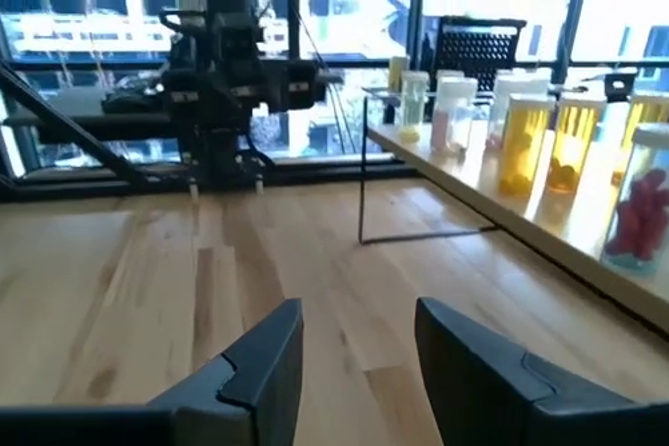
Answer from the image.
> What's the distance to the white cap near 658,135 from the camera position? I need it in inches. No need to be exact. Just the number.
7
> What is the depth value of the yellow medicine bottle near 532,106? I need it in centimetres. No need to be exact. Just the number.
25
